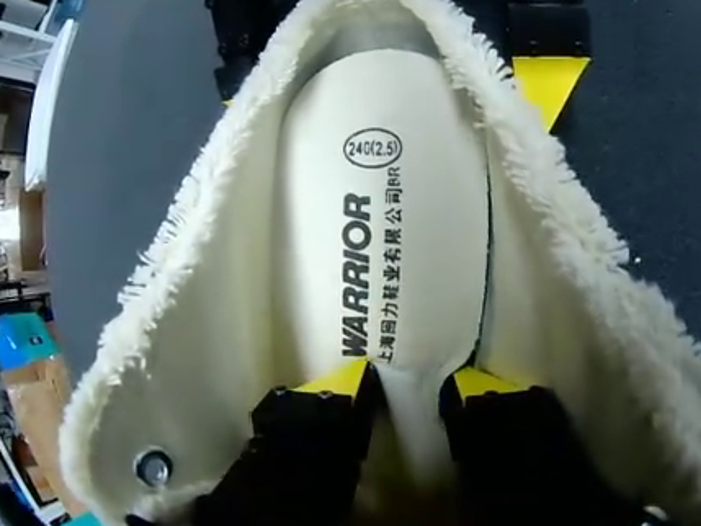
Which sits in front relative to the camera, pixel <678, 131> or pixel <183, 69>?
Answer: pixel <678, 131>
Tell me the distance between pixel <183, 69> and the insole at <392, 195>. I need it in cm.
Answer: about 16.7 centimeters
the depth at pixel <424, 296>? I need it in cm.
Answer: about 9.7 centimeters
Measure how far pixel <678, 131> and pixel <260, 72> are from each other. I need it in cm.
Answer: about 14.1 centimeters
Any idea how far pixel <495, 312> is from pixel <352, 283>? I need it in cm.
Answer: about 4.3 centimeters
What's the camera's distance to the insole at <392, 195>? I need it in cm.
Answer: about 9.4 centimeters
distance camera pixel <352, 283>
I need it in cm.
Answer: about 10.2 centimeters
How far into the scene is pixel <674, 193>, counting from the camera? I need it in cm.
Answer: about 7.7 centimeters
